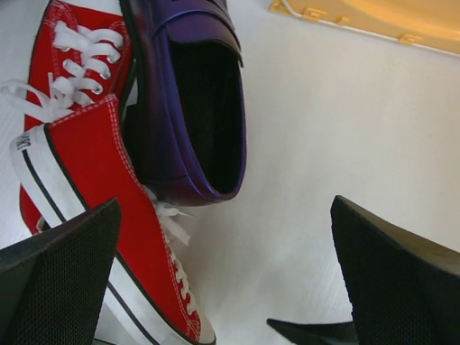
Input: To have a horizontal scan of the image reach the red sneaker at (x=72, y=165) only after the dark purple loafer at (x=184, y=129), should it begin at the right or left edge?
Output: right
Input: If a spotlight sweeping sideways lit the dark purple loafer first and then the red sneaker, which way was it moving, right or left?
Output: left
